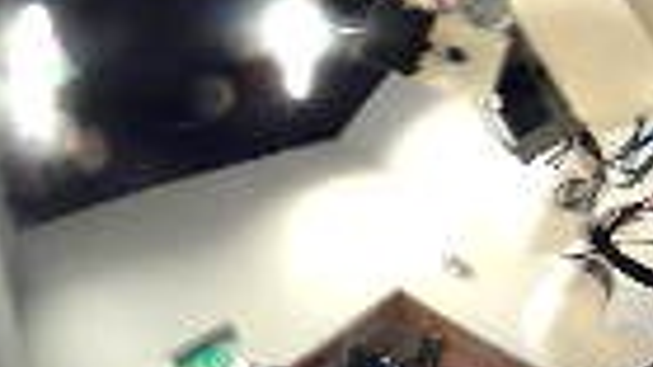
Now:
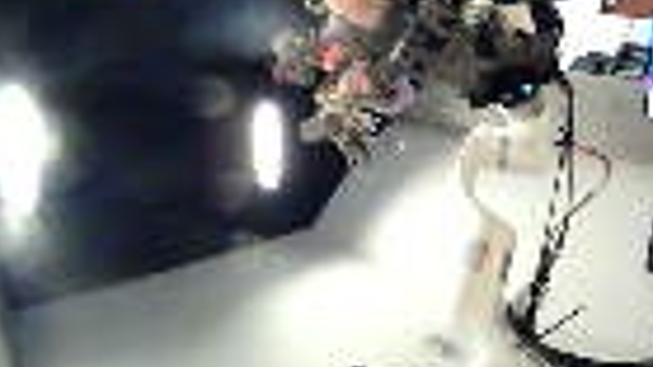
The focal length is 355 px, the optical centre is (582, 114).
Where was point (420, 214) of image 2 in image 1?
[446, 134]
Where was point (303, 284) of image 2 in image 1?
[322, 197]
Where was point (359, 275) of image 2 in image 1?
[380, 187]
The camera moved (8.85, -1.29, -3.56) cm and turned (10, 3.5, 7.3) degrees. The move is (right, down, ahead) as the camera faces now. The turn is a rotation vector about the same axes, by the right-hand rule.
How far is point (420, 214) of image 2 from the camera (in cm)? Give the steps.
Same point in image 1: (446, 134)
Lens distortion: too large to triangulate
Depth ~ 240.7 cm
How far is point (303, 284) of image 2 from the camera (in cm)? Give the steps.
Same point in image 1: (322, 197)
Lens distortion: too large to triangulate
Depth ~ 174.0 cm
